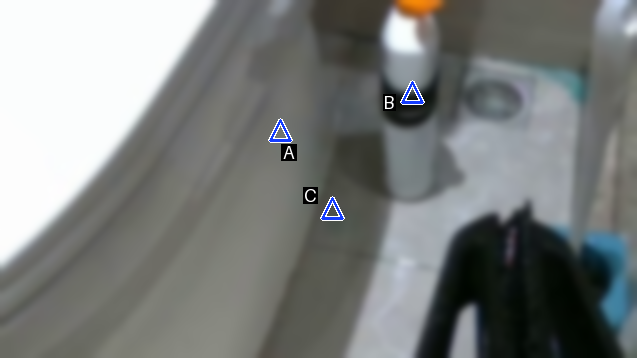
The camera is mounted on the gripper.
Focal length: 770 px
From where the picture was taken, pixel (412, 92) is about 0.767 m away.
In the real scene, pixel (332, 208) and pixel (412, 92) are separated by 0.194 m, point to point.
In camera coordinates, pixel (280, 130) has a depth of 0.776 m.
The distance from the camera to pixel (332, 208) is 0.899 m.
